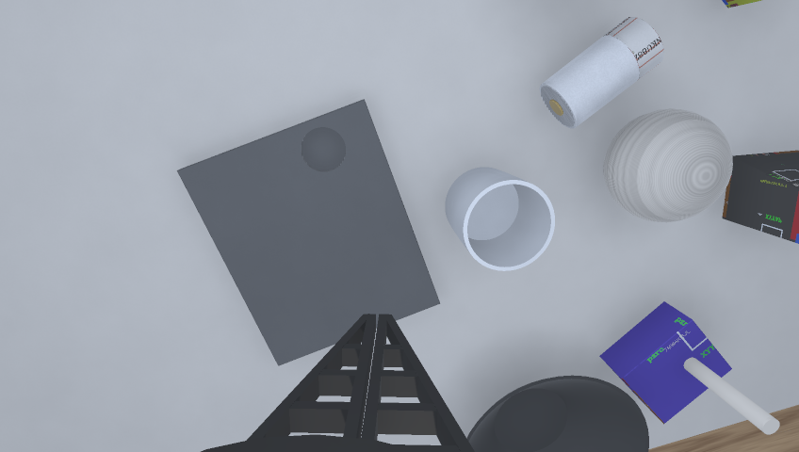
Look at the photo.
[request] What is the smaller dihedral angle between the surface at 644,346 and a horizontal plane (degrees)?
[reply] around 90°
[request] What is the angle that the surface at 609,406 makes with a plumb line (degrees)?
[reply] around 41°
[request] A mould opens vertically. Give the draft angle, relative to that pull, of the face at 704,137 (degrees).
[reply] around 53°
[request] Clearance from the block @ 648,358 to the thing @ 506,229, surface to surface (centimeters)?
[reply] around 12.7 cm
